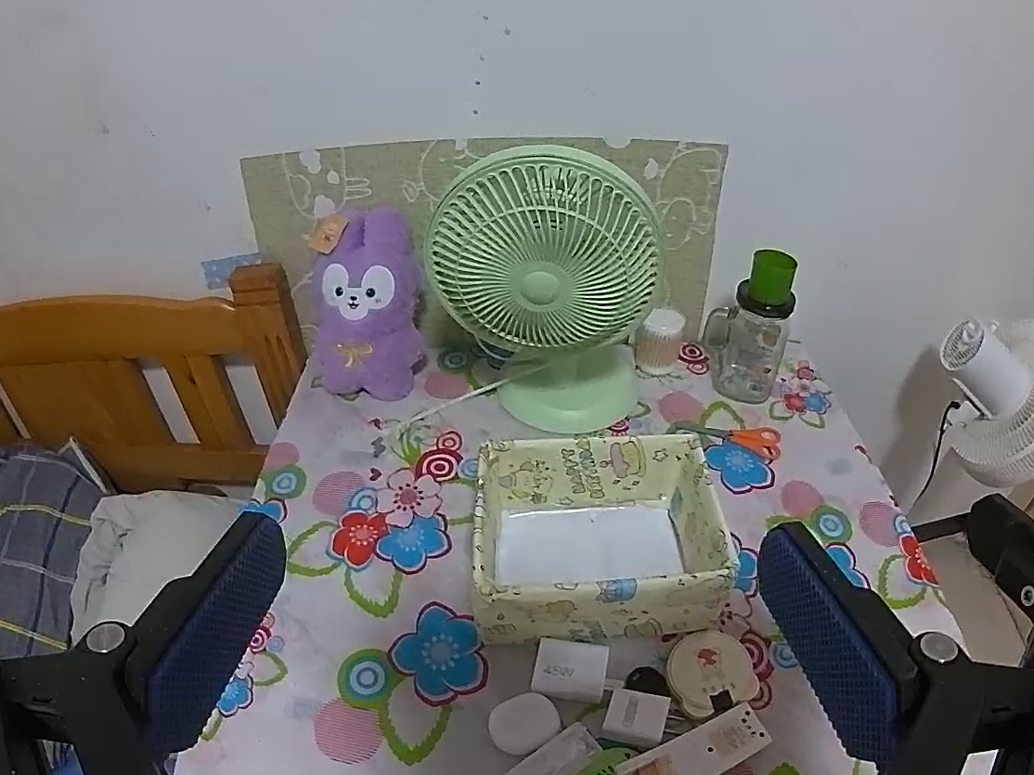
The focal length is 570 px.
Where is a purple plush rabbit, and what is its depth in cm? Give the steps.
Pixel: (368, 343)
Edges: (363, 213), (373, 396)
Span in the image = √((373 − 363)² + (396 − 213)²) = 183 px
Physical span ≈ 22.1 cm
Distance = focal length × physical span ÷ span in the image = 570 × 22.1 ÷ 183 = 68.8 cm
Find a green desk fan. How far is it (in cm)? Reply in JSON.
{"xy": [538, 247], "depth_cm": 46.4}
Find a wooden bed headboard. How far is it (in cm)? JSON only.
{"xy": [64, 360], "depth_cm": 72.5}
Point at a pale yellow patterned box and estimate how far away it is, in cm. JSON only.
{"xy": [549, 473], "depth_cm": 51.1}
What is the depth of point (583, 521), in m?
0.53
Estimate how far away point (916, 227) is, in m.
0.69
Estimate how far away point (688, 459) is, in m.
0.49
